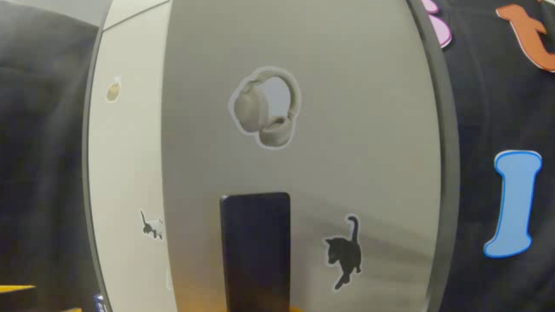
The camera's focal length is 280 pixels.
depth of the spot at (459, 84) approximately 53.5 cm
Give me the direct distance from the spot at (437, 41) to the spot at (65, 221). approximately 100.8 cm
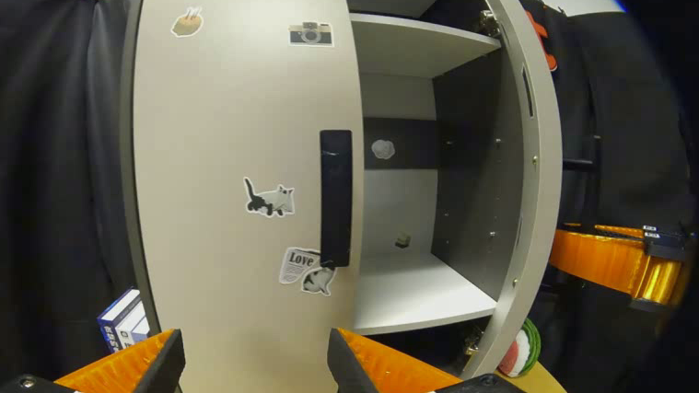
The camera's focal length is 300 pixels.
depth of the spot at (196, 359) approximately 31.4 cm
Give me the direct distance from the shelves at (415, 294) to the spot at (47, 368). approximately 86.9 cm
